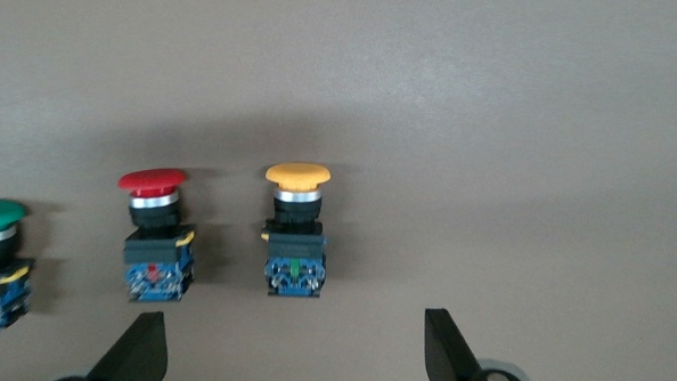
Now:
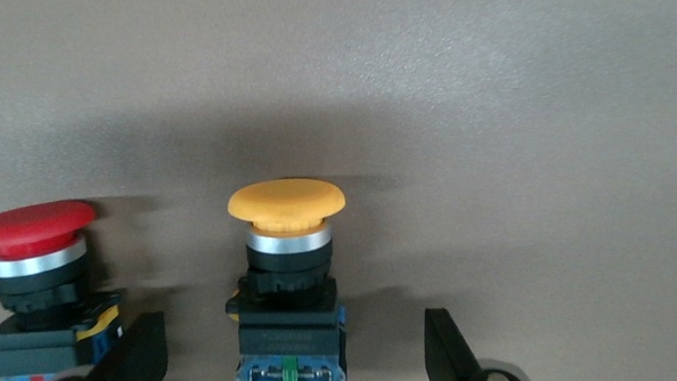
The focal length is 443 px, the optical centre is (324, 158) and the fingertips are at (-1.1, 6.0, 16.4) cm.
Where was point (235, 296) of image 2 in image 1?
[265, 226]
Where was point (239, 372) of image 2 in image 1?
[266, 267]
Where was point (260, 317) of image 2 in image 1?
[280, 236]
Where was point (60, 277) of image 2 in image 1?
[167, 211]
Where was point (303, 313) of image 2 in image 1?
[304, 235]
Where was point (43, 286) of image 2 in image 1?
[158, 215]
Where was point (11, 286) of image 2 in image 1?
[141, 213]
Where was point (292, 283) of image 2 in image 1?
[299, 218]
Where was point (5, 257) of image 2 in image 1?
[137, 196]
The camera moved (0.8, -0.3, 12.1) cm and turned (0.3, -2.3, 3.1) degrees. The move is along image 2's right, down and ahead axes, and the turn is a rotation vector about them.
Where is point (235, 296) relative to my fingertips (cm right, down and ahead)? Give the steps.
Match in image 1: (265, 226)
Lens distortion: small
Without the rotation = (265, 226) rotated by (-0.3, 2.3, -3.1) degrees = (287, 231)
Shift in y = 231 - 296 = -65 px
Pixels from centre = 231 - 158 = 73 px
Depth = (focal length * move down - pixels from centre * move ahead) / shift = (443 * (-0.3) - 73 * 12.1) / (-65) = (-132.9 - 883.3) / (-65) = -1016.2 / (-65) = 15.6 cm
Right of the camera = (x - centre x) * depth / focal length = (235 - 324) * 15.6 / 443 = -3.1 cm
Down from the camera = (y - centre y) * depth / focal length = (296 - 158) * 15.6 / 443 = 4.9 cm
From the fingertips = (right, down, depth) - fingertips = (-3.1, 4.9, 15.6) - (-1.1, 6.0, 16.4) = (-2.0, -1.1, -0.8) cm
Is that point where the fingertips would close? maybe
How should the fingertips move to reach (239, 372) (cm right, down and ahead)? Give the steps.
Match in image 1: (266, 267)
Lens distortion: small
Without the rotation = (266, 267) rotated by (-0.3, 2.3, -3.1) degrees = (290, 271)
Shift in y = 271 - 372 = -101 px
Pixels from centre = 271 - 158 = 113 px
Depth = (focal length * move down - pixels from centre * move ahead) / shift = (443 * (-0.3) - 113 * 12.1) / (-101) = (-132.9 - 1367.3) / (-101) = -1500.2 / (-101) = 14.9 cm
Right of the camera = (x - centre x) * depth / focal length = (239 - 324) * 14.9 / 443 = -2.9 cm
Down from the camera = (y - centre y) * depth / focal length = (372 - 158) * 14.9 / 443 = 7.2 cm
From the fingertips = (right, down, depth) - fingertips = (-2.9, 7.2, 14.9) - (-1.1, 6.0, 16.4) = (-1.8, 1.2, -1.5) cm
Is that point where the fingertips would close? maybe
